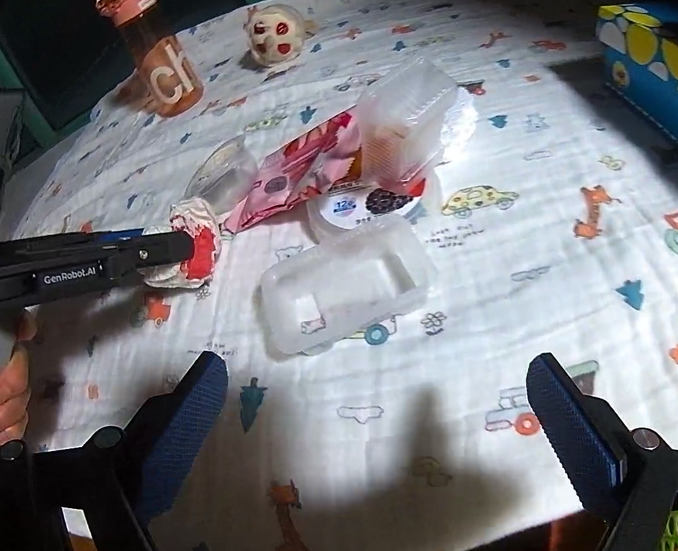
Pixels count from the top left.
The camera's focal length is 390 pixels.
The distance from the camera to the spot at pixel x=629, y=62 comes out to 210mm.
Comparing how far the spot at pixel x=627, y=176 and the spot at pixel x=62, y=113 are from the camera, the farther is the spot at pixel x=62, y=113.
The distance between the lens and the spot at pixel x=240, y=186 is 297mm.
The spot at pixel x=472, y=400 lies at a distance from the spot at pixel x=627, y=176 of about 190mm.
Measured point to point, the spot at pixel x=240, y=186 and the spot at pixel x=677, y=279 are 310mm apart.
Measured from the camera, the closer of the spot at pixel x=176, y=9 and the spot at pixel x=472, y=400 is the spot at pixel x=472, y=400.
The real-world distance between the spot at pixel x=629, y=62 and the spot at pixel x=176, y=9 is approximately 730mm.
The estimated depth of the spot at pixel x=677, y=279 from the camera is 153mm.
